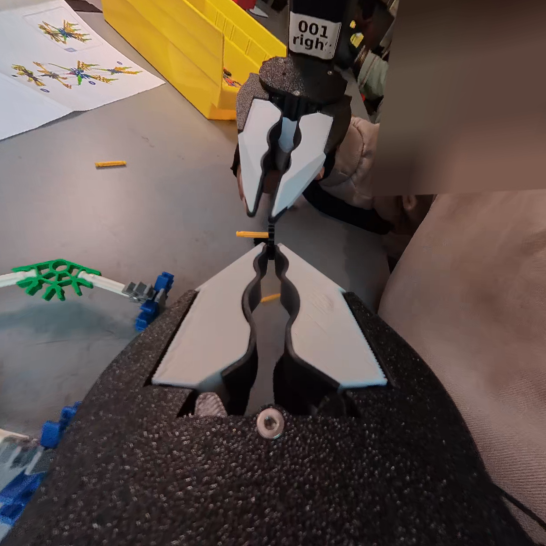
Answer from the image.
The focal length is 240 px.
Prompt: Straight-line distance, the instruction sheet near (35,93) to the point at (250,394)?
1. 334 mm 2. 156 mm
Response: 1.

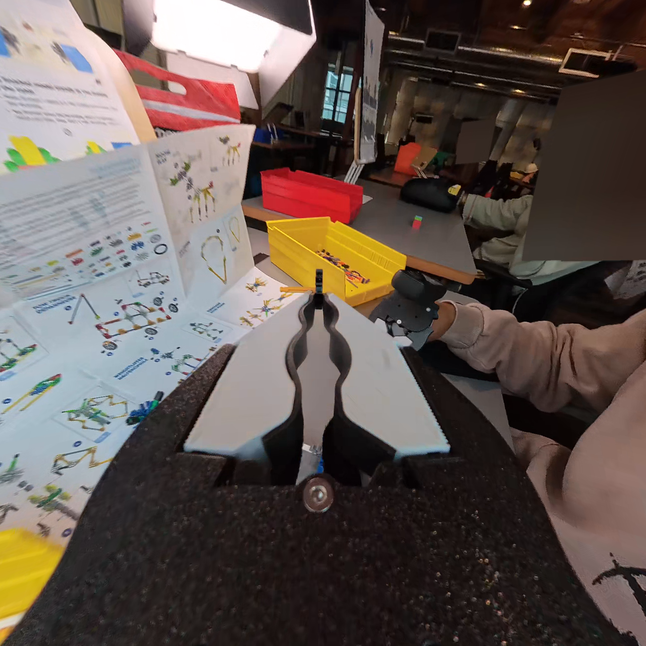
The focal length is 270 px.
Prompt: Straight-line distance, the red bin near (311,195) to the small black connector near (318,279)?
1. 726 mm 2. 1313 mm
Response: 1.

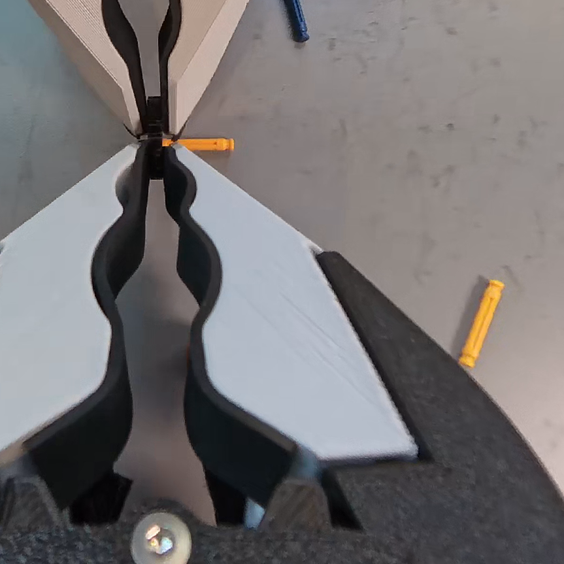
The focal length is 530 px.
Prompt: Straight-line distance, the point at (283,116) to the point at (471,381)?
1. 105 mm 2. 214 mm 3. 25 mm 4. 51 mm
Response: 1.

